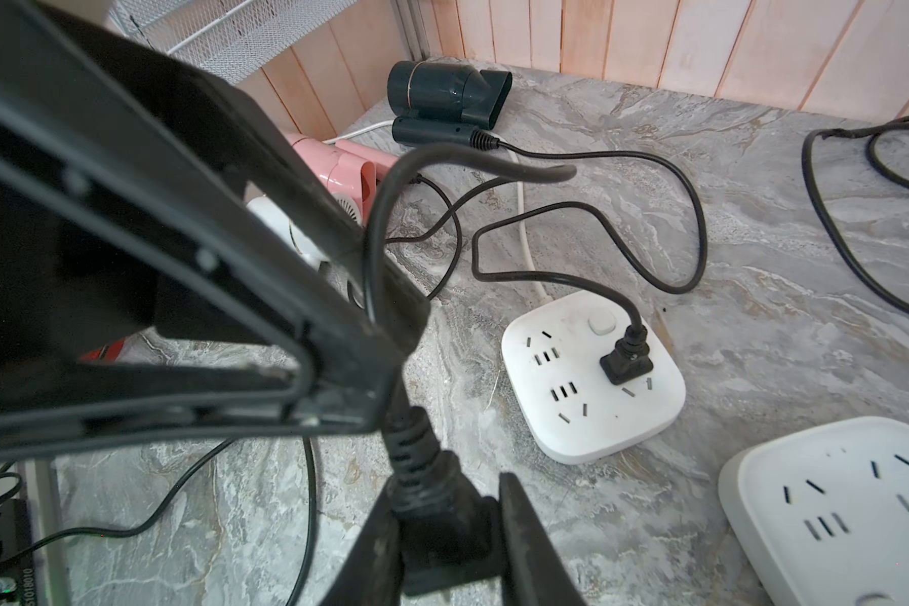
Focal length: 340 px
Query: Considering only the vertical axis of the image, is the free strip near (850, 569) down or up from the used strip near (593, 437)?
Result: Down
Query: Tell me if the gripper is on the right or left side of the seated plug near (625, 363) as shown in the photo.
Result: Left
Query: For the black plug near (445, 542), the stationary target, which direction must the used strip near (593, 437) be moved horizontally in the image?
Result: Left
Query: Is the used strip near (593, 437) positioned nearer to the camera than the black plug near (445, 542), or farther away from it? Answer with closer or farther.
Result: Farther
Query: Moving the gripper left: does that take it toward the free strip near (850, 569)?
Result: Nope
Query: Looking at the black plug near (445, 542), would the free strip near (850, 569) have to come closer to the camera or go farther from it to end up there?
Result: Closer
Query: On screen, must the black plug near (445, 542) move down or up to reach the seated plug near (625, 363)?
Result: Up
